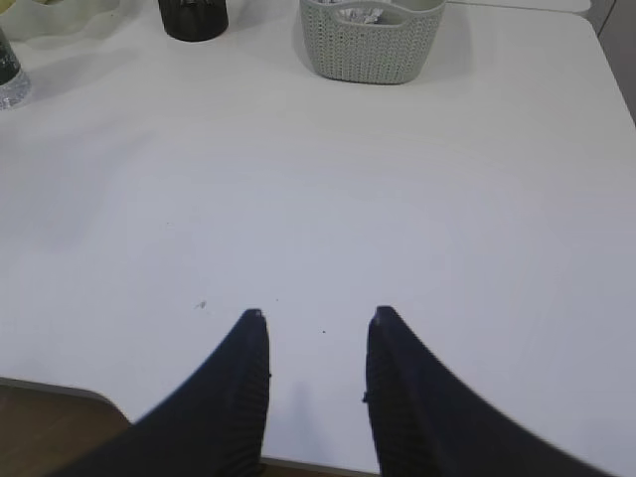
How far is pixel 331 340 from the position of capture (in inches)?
13.83

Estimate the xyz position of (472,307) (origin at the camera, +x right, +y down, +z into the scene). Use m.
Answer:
(0.116, 0.067, 0.370)

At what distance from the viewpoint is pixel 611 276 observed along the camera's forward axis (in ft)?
1.28

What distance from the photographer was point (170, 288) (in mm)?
376

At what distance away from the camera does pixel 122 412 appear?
319mm

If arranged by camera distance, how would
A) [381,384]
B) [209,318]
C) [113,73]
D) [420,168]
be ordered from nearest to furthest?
[381,384] < [209,318] < [420,168] < [113,73]

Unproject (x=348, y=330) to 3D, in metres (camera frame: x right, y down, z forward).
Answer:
(0.021, 0.081, 0.357)

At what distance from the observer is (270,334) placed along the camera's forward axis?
1.162 ft

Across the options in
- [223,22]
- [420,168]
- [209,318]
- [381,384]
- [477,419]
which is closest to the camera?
[477,419]

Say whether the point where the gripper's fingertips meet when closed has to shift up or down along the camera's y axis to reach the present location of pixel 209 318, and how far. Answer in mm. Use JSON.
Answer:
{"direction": "down", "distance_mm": 48}

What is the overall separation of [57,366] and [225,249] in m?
0.14

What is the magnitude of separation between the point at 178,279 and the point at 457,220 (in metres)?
0.24

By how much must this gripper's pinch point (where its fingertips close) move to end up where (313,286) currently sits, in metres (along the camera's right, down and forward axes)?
(-0.004, 0.027, 0.258)

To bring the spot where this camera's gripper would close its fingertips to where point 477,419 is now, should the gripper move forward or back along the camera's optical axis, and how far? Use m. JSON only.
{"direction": "back", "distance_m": 0.049}

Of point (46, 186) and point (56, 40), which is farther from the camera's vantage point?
point (56, 40)

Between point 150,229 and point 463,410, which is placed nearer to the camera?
point 463,410

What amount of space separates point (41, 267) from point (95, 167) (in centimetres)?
11.2

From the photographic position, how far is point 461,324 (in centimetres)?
36.1

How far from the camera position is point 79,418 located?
1.136 feet

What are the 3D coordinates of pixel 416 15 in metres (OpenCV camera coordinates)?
(0.092, -0.193, 0.466)

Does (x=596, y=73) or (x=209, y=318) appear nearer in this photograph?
(x=209, y=318)

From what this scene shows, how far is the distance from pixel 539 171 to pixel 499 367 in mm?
208

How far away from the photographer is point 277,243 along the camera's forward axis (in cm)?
40.5

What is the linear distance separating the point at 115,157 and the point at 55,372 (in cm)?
21.0

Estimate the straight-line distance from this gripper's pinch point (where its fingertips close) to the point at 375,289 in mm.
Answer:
263

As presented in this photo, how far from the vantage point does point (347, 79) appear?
544 mm

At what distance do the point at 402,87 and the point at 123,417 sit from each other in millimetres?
416
